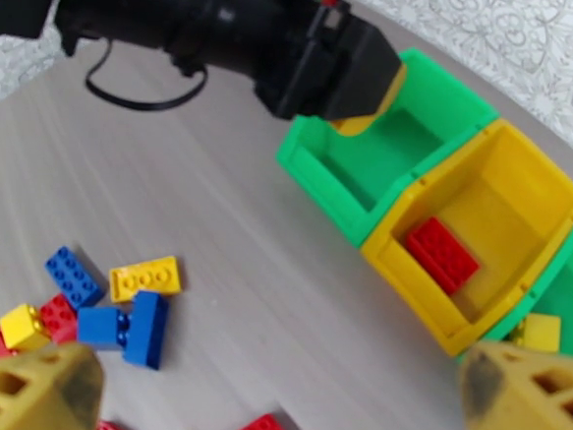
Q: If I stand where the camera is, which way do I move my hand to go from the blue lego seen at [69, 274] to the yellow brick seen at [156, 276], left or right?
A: Right
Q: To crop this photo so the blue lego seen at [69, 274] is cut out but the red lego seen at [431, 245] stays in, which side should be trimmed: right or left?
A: Left
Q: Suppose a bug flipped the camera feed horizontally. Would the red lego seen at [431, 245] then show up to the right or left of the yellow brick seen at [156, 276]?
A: Left
